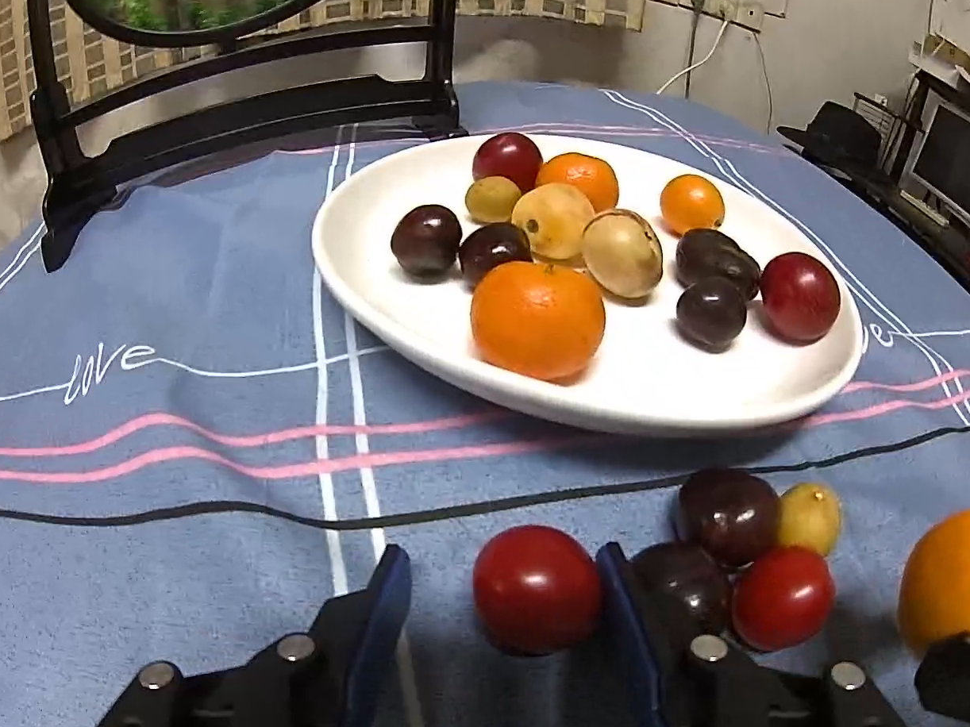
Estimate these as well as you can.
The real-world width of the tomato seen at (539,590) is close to 29 mm.
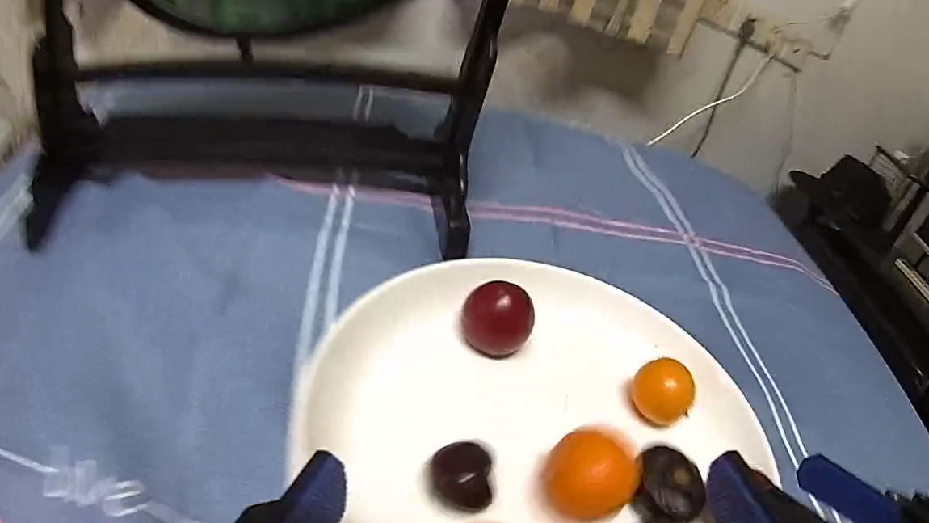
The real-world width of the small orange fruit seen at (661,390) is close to 39 mm.
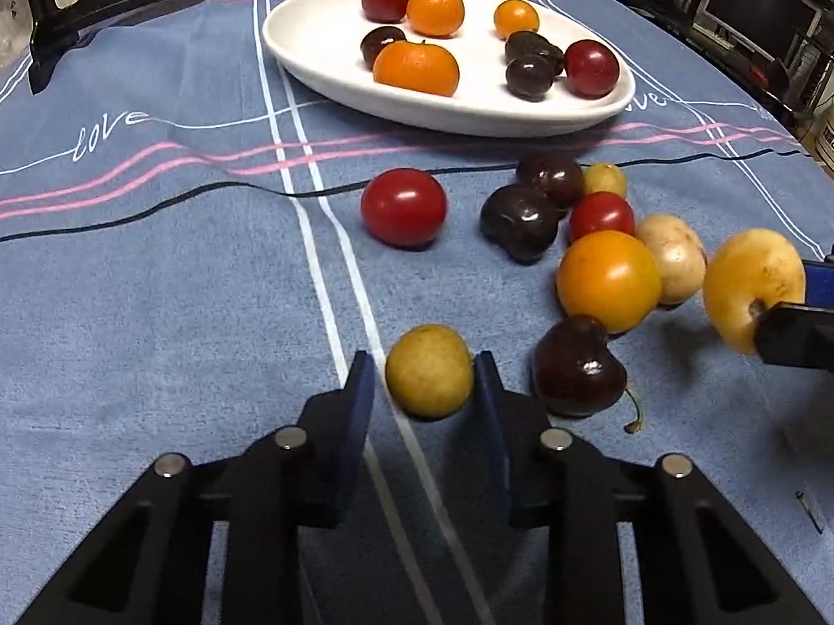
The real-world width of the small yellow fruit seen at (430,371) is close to 25 mm.
